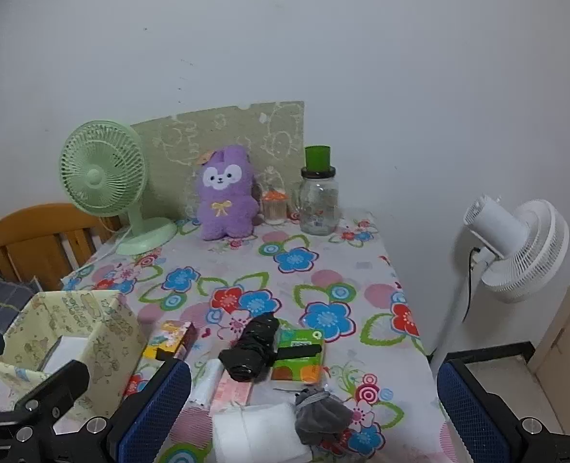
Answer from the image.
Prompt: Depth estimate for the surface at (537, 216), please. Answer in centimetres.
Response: About 54.0 centimetres

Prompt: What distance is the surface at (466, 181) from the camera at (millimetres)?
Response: About 718 millimetres

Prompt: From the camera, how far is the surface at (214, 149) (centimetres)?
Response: About 73.8 centimetres

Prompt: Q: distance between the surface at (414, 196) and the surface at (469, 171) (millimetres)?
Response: About 183 millimetres

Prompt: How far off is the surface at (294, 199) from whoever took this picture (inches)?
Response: About 29.7 inches

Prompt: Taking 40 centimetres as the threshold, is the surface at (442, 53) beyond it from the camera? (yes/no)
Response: Yes

